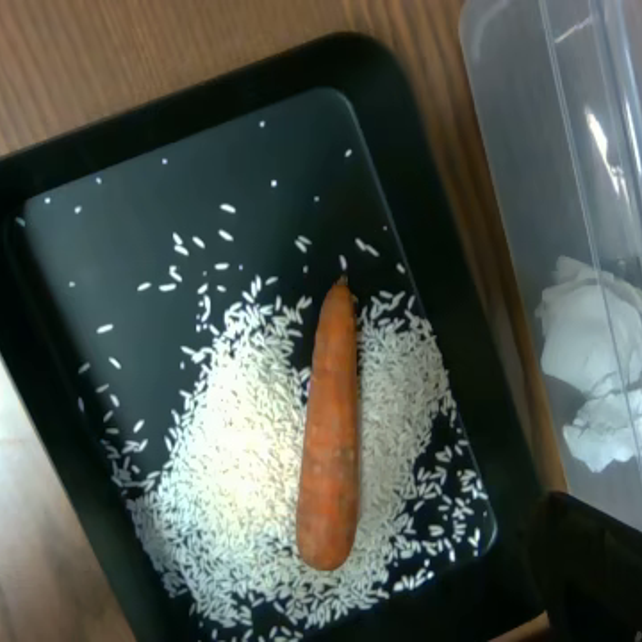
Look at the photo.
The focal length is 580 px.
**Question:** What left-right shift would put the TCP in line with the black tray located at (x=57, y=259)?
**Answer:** left 8.4 cm

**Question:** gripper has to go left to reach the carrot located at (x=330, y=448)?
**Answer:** nope

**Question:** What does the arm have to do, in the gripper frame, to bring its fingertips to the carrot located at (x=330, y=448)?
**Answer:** right 3.6 cm, down 9.0 cm and forward 13.4 cm

